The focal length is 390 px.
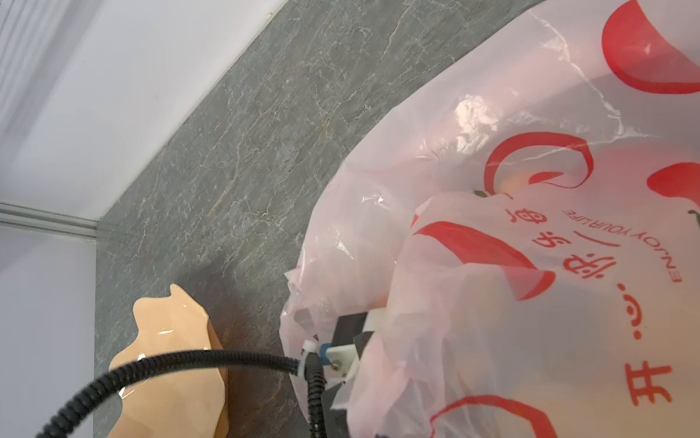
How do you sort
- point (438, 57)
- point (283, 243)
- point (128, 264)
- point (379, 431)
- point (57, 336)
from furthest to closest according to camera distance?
point (57, 336) > point (128, 264) > point (283, 243) > point (438, 57) > point (379, 431)

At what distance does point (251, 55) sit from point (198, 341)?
0.377 meters

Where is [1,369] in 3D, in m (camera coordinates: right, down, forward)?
(-0.609, 0.248, 0.688)

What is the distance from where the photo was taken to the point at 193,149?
635 mm

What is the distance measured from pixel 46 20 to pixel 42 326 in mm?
527

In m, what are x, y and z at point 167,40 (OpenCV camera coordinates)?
(-0.264, -0.242, 0.587)

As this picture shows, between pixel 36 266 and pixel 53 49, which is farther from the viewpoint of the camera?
pixel 36 266

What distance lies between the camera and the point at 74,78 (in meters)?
0.606

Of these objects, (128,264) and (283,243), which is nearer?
(283,243)

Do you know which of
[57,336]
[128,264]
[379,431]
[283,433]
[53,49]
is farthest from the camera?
[57,336]

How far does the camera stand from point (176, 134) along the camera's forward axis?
0.689 metres

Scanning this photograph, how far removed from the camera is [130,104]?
66.2 centimetres

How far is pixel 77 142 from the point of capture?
0.700 metres

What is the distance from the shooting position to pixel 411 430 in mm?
108

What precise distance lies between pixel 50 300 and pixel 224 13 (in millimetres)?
633

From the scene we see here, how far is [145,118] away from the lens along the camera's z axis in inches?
27.05

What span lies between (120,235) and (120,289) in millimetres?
101

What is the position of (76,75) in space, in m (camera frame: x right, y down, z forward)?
(-0.407, -0.198, 0.602)

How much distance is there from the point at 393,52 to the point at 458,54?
7.6 cm

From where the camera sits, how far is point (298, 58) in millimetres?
501

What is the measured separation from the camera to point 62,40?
0.558 m

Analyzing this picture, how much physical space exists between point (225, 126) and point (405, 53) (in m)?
0.309

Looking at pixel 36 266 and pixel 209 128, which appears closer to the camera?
pixel 209 128
